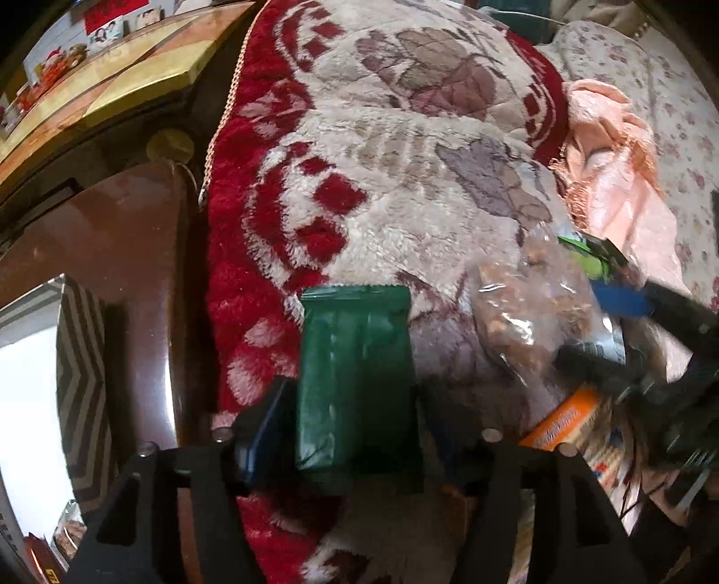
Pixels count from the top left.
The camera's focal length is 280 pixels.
The breadth of the green snack packet at (x=355, y=392) is about 4.2 centimeters.
